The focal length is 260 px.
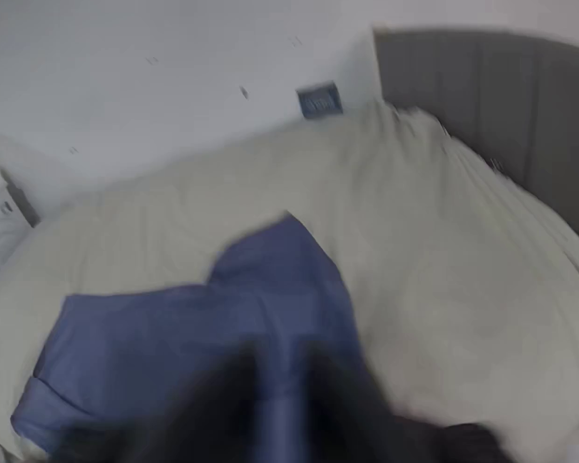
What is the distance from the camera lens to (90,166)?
1127mm

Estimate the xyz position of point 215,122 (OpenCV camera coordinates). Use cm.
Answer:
(-33.2, -49.2, 109.8)

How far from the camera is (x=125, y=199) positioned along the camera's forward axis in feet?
3.125

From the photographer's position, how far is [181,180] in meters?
0.905

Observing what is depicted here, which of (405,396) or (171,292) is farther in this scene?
(171,292)

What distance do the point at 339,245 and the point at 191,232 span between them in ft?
1.181

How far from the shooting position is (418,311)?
1.025 ft

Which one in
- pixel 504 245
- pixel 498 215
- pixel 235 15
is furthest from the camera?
pixel 235 15

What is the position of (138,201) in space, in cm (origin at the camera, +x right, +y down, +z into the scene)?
(-56.3, -10.7, 88.0)

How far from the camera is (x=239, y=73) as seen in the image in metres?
0.981

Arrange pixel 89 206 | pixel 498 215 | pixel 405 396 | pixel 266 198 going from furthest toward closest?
pixel 89 206
pixel 266 198
pixel 498 215
pixel 405 396

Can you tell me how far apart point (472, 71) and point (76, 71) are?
153.1 cm

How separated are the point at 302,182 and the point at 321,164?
0.087 meters

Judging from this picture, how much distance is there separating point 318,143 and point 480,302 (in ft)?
2.197

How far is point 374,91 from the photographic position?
1069mm

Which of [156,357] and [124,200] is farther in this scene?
[124,200]

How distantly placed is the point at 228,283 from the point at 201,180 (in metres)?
0.543

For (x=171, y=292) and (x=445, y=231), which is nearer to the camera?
(x=445, y=231)

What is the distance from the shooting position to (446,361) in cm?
25.2

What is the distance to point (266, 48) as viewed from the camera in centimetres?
92.8

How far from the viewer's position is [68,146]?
1.039m

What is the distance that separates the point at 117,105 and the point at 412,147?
48.78 inches

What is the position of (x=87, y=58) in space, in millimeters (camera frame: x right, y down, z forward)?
(-938, -795, 805)
